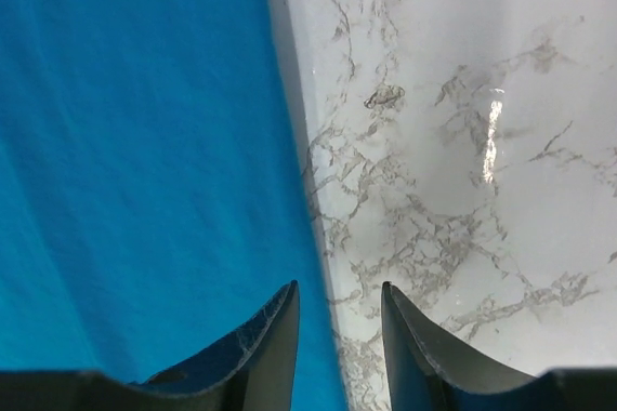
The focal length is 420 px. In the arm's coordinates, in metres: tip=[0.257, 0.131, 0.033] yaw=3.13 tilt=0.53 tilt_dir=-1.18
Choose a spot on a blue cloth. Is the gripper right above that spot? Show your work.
Blue cloth: pixel (155, 222)
Going straight down, the gripper lands at: (352, 265)
Offset right in the picture: about -0.084 m
Offset up in the picture: about 0.014 m
Picture right, in the arm's axes = (cos(yaw), sin(yaw)) = (cos(3.13), sin(3.13)) = (-1.000, 0.012)
Picture up, in the arm's axes = (-sin(yaw), cos(yaw)) = (-0.012, -1.000)
Move = offset right * picture right + offset up * picture up = -0.084 * (-1.000, 0.012) + 0.014 * (-0.012, -1.000) = (0.084, -0.015) m
New position = tip + move = (0.257, 0.131) + (0.084, -0.015) = (0.341, 0.116) m
Length of the move = sqrt(0.084^2 + (-0.015)^2) = 0.085 m
Lined up (within 0.02 m)? 0.085 >= 0.02, so no
